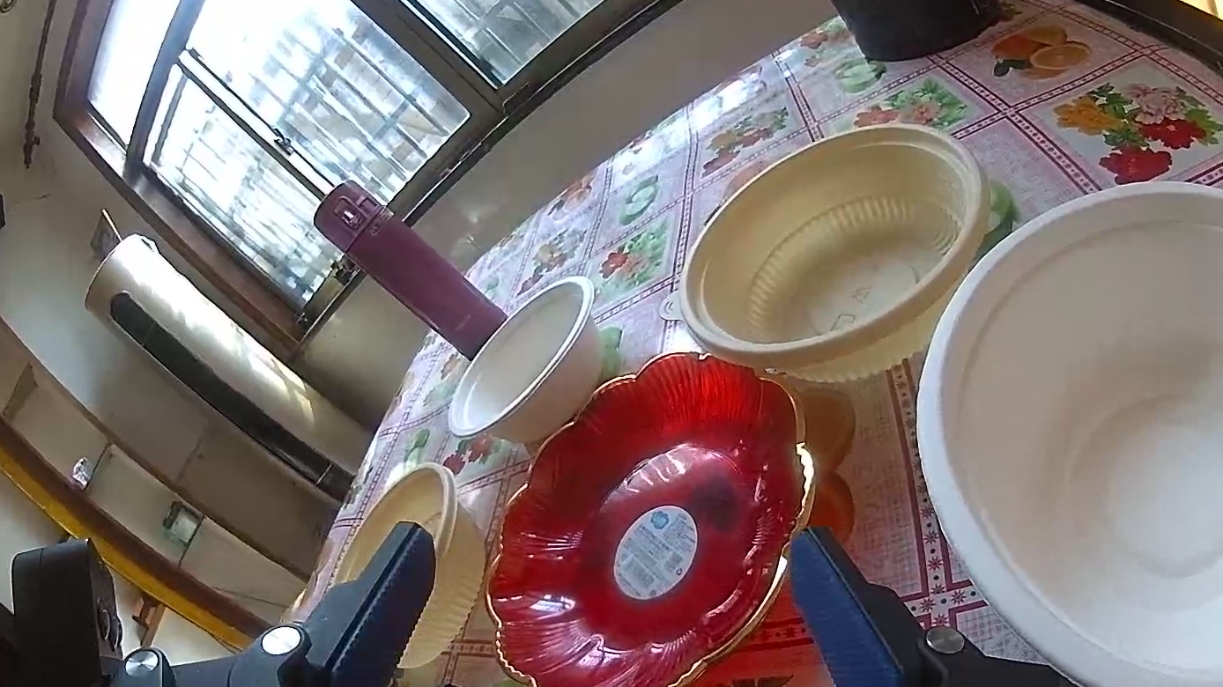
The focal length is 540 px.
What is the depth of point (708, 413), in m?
0.238
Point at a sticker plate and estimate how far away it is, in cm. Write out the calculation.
Pixel: (650, 535)
Opposite edges: (627, 596), (684, 510)
Apparent size = sqrt((684 - 627)**2 + (596 - 510)**2) = 103 px
True size ~ 4.4 cm
Distance = focal length * true size / apparent size = 540 * 4.4 / 103 = 23.1 cm
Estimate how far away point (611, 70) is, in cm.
112.5
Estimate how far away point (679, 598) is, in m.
0.198
